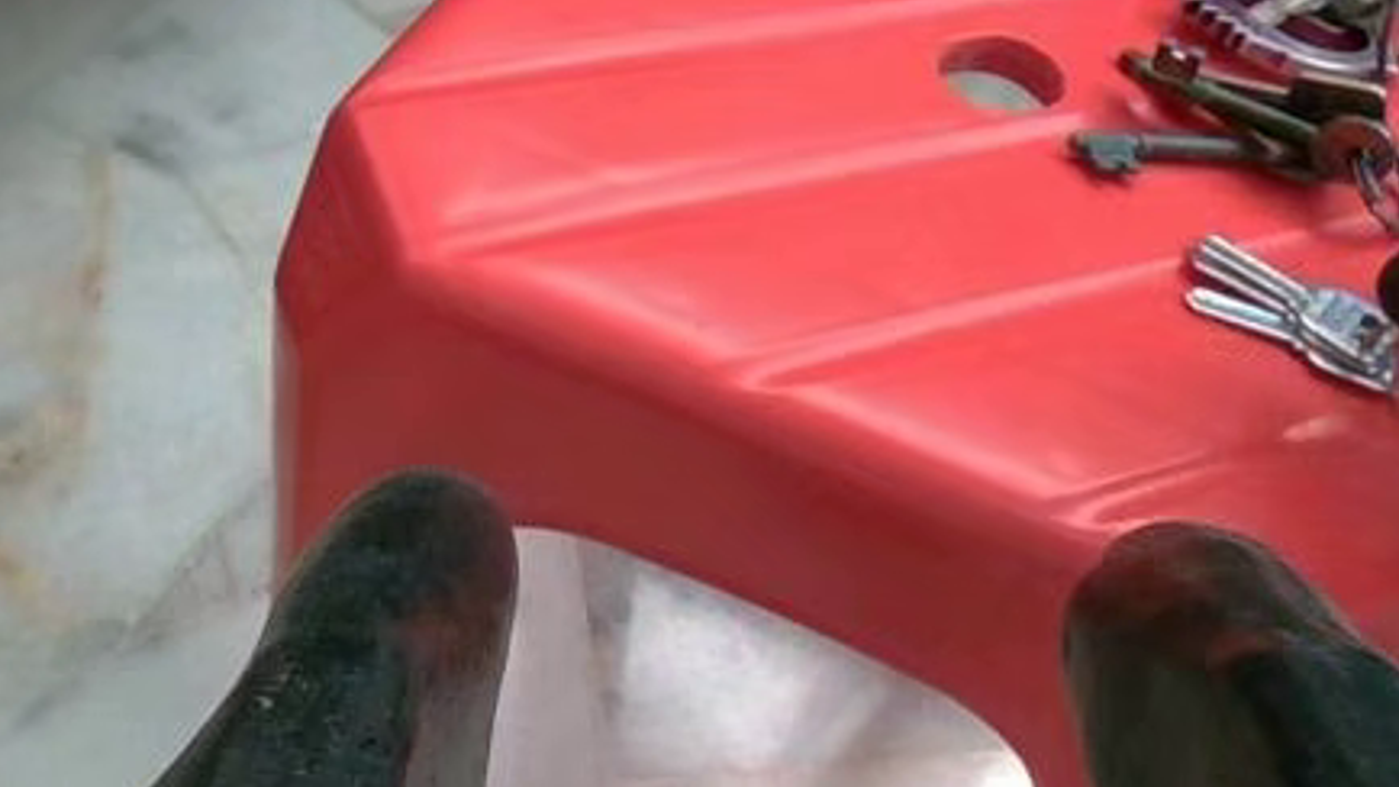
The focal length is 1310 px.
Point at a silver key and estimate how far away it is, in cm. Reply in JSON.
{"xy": [1329, 324], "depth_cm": 28.3}
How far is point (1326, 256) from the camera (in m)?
0.30
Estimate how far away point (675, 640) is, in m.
0.71
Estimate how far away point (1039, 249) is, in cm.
28.5
